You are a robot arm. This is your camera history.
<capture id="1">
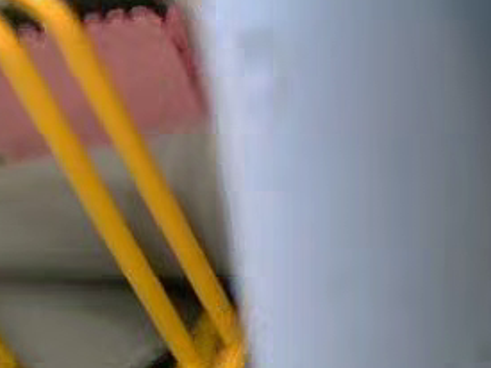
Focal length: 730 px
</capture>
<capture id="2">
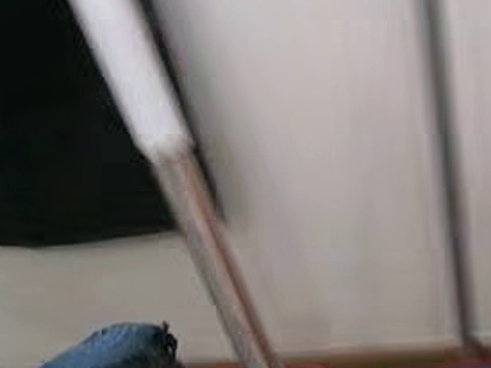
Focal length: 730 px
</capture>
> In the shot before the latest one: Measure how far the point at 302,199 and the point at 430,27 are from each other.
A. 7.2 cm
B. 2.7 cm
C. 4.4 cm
B.
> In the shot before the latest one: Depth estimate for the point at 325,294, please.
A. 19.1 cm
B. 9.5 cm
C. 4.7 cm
B.
